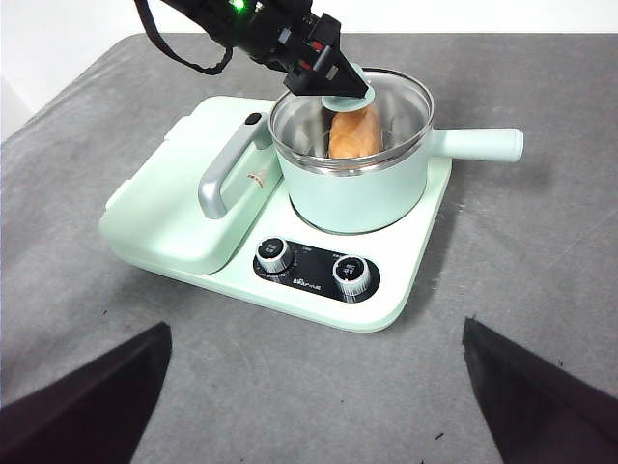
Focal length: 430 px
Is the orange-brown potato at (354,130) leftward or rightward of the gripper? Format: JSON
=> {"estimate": "right"}
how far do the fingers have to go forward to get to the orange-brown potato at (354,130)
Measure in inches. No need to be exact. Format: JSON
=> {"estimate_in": 12}
